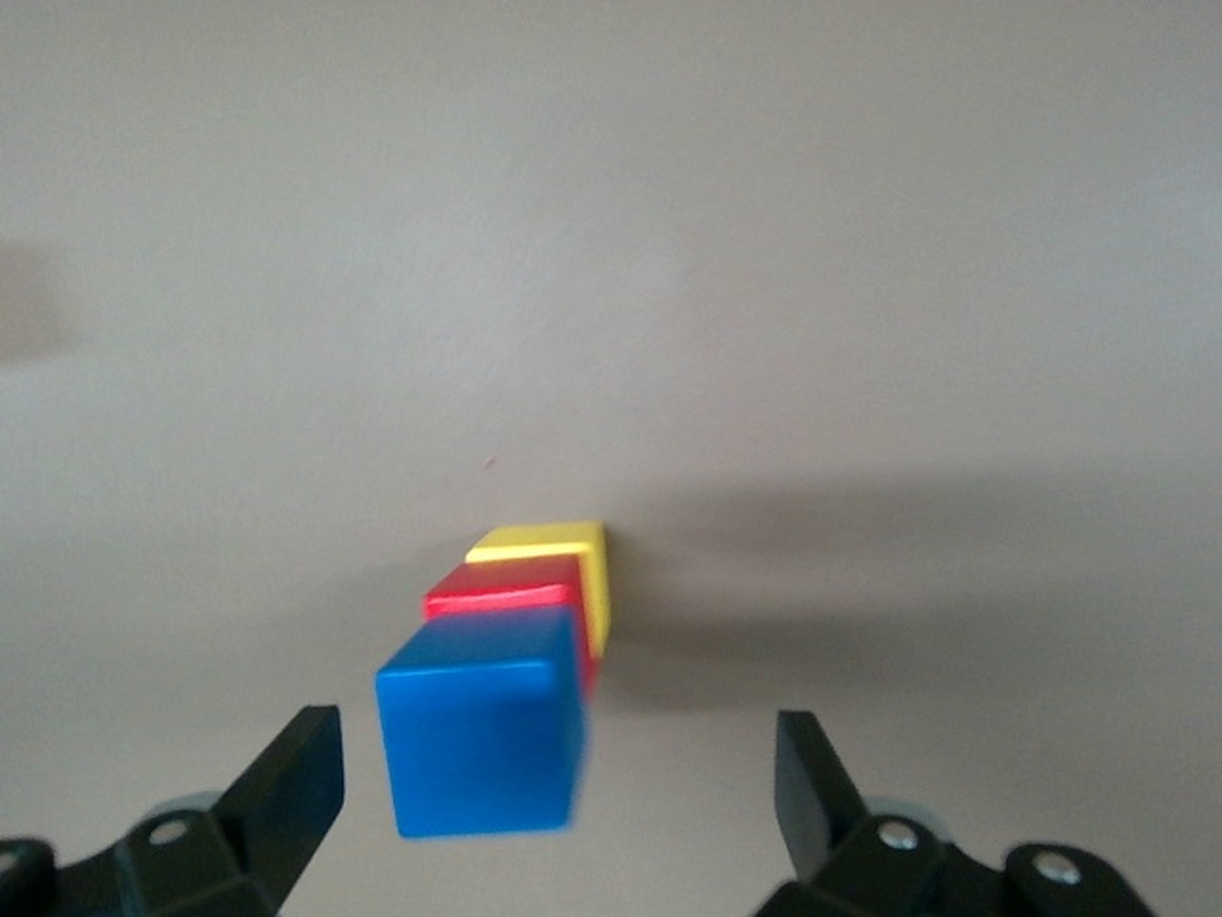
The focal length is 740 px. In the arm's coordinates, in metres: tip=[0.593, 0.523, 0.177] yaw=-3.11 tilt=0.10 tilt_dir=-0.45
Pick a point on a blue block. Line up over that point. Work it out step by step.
Blue block: at (484, 723)
Going straight down, the gripper lands at: (623, 564)
Offset right in the image ≈ -0.025 m
Offset up in the image ≈ -0.008 m
Image right, in the arm's axes = (cos(yaw), sin(yaw)) = (cos(-3.11), sin(-3.11)) = (-1.000, -0.032)
Image up, in the arm's axes = (-sin(yaw), cos(yaw)) = (0.032, -1.000)
Move = offset right × image right + offset up × image up = -0.025 × (-1.000, -0.032) + (-0.008) × (0.032, -1.000) = (0.025, 0.009) m
Goal = tip + move = (0.593, 0.523) + (0.025, 0.009) = (0.618, 0.532) m
Length of the move = √(0.025² + 0.009²) = 0.027 m
Lined up to begin with (within 0.02 m)? 0.027 ≥ 0.02, so no
